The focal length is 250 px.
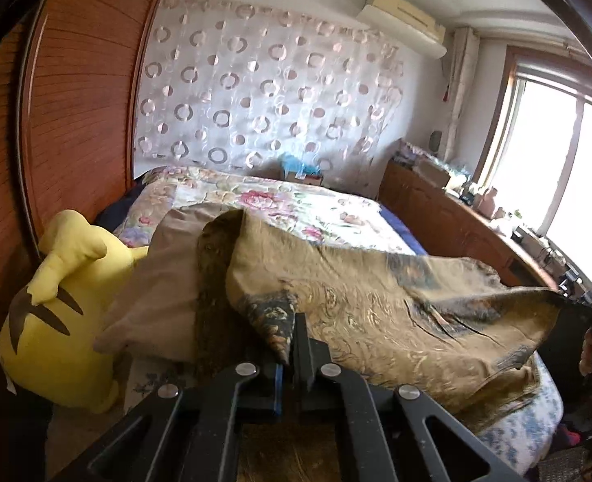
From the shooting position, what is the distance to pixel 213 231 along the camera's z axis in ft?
0.915

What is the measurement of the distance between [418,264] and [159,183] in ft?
3.539

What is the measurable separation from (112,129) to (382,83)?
1999 mm

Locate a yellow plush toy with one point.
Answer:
(55, 312)

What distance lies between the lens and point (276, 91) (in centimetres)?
168.3

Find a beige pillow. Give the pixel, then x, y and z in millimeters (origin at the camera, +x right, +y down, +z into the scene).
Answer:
(161, 287), at (-129, 42, 213)

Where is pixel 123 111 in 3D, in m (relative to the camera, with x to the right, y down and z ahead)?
(-0.678, -0.536, 0.730)

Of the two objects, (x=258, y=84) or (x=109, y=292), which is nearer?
(x=109, y=292)

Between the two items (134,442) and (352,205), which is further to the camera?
(352,205)

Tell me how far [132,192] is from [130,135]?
259 mm

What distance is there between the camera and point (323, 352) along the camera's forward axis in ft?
0.296

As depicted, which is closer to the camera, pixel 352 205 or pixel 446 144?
pixel 352 205

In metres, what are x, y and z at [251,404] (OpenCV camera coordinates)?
(-0.013, 0.049, 0.063)

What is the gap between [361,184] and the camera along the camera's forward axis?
2.255 metres

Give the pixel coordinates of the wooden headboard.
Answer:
[66, 107]

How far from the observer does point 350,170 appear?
215.6 centimetres

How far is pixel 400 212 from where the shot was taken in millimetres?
2027

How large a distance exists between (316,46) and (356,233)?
1.537m

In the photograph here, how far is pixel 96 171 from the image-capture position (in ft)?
2.119

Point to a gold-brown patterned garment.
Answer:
(380, 312)

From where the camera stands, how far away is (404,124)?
201.4 cm
